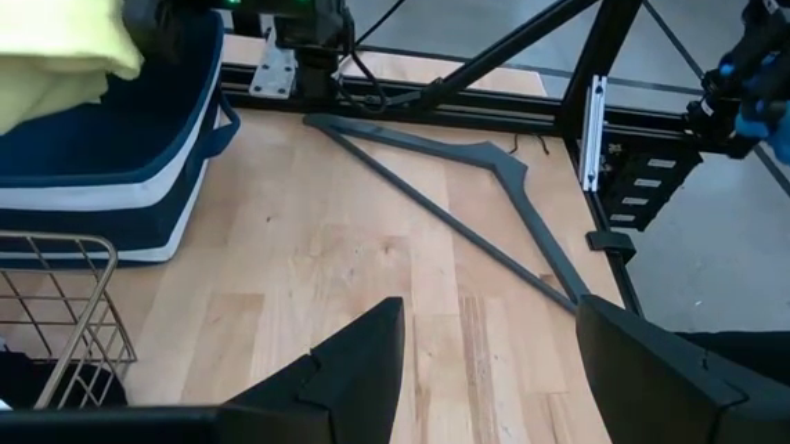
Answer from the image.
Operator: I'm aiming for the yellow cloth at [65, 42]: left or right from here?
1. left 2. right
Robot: 1
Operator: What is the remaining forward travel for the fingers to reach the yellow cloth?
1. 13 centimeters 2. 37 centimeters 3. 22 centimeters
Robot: 3
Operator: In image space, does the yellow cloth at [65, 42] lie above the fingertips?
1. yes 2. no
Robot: 1
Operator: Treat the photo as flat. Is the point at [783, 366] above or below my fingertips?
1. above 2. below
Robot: 2
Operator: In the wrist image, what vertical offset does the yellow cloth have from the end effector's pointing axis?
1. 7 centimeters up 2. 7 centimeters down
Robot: 1
